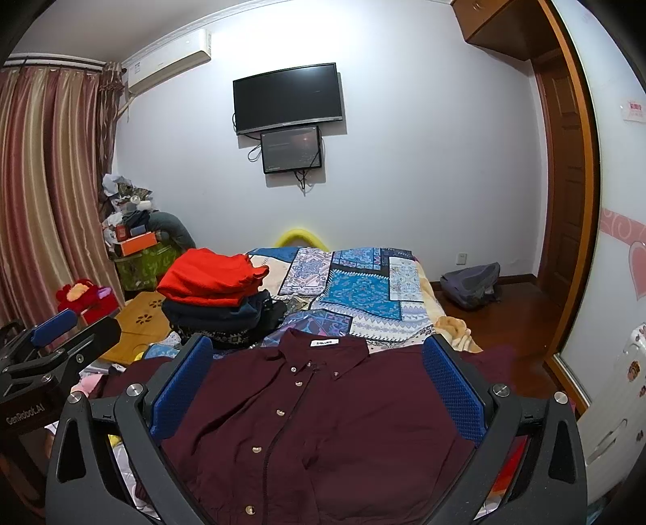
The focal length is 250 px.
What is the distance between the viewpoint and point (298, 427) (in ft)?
1.01

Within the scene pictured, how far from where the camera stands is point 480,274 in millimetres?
1468

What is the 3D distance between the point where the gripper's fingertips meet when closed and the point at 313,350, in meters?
0.43

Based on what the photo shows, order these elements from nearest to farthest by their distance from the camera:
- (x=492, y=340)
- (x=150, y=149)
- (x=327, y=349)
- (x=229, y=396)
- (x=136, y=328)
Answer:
(x=229, y=396), (x=327, y=349), (x=136, y=328), (x=492, y=340), (x=150, y=149)

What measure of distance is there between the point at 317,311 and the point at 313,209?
3.792 ft

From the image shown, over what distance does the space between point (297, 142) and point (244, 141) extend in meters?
0.41

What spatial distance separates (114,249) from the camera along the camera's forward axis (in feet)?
4.66

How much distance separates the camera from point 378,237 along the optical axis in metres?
1.73

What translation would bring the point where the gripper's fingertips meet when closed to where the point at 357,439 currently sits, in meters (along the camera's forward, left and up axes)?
(0.144, -0.056, -0.194)

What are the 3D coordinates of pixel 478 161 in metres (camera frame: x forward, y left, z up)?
(1.422, -1.196, 0.785)

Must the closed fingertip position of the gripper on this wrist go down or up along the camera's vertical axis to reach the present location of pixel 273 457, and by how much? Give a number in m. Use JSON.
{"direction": "down", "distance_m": 0.197}

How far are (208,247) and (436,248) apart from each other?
69.88 inches

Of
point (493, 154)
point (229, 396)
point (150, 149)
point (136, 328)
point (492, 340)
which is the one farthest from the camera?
point (150, 149)

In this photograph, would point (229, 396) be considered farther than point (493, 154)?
No

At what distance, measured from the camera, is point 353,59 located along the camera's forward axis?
1.25 meters

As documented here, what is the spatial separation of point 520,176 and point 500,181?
233 mm

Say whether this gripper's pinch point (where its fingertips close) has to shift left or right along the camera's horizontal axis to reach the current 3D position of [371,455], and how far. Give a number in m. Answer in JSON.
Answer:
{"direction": "right", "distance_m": 0.069}

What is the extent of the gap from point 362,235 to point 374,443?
5.141 feet

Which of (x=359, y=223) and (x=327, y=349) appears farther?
(x=359, y=223)

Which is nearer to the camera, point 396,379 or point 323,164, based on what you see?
point 396,379

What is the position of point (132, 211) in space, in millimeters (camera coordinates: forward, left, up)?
(1449, 1353, 418)

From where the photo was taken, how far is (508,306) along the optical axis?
1437 millimetres

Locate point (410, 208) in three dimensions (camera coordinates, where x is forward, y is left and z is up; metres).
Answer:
(1.625, -0.666, 0.421)

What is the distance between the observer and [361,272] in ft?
3.06

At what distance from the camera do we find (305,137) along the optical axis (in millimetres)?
1450

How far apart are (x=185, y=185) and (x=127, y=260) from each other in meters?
0.74

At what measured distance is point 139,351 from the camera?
2.192 ft
